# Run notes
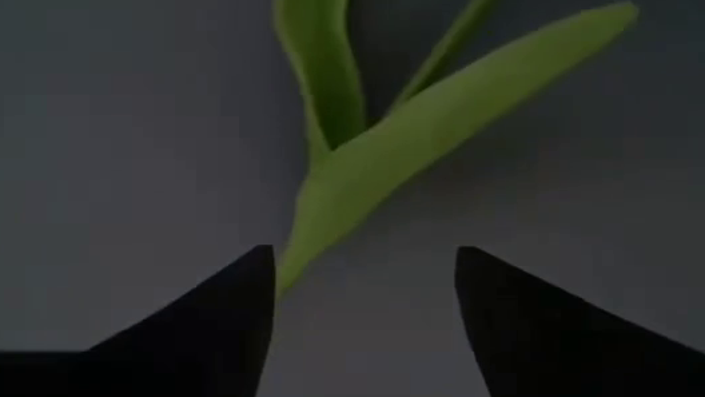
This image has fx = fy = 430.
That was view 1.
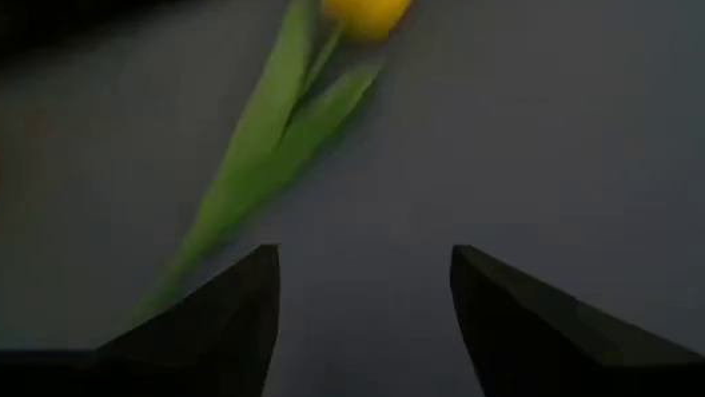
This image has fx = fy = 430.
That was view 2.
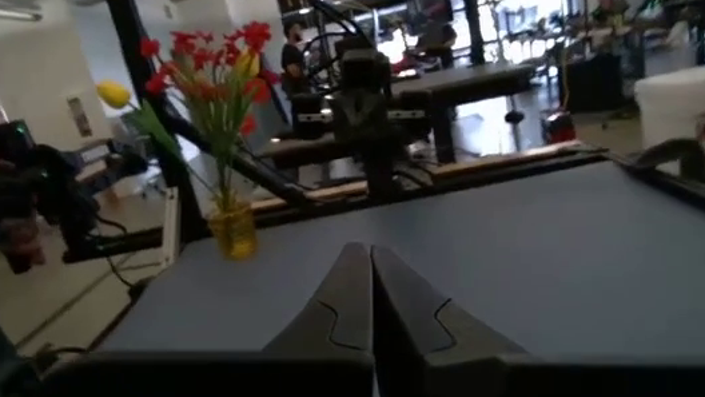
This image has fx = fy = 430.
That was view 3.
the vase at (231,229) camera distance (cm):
66.5
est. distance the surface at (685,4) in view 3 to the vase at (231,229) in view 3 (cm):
478.4
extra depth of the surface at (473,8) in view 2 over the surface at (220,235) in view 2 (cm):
3.6
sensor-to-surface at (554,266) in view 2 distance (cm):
13.4
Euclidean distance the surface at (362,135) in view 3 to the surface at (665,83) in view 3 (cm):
266.9
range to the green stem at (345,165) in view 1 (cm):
11.2
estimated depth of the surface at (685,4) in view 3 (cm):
388.1
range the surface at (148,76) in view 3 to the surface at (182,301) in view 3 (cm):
38.4
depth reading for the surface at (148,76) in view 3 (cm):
70.4
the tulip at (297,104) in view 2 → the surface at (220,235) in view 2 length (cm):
6.2
